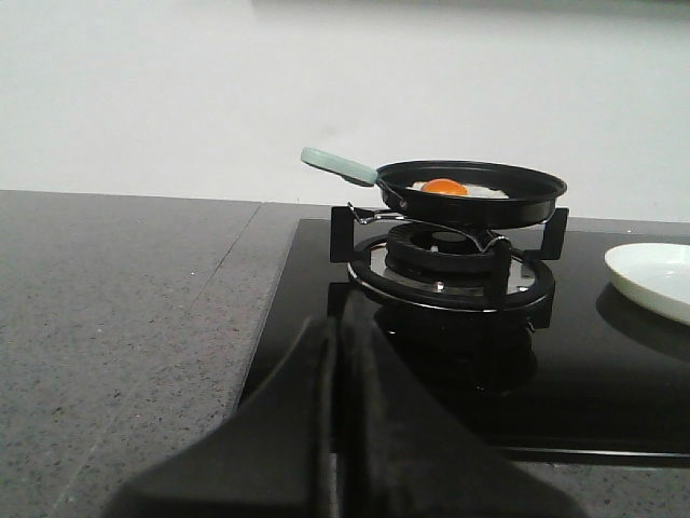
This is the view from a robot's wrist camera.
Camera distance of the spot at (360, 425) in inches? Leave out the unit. 3.3
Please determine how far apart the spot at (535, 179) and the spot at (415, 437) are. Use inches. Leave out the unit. 17.9
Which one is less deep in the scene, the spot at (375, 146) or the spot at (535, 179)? spot at (535, 179)
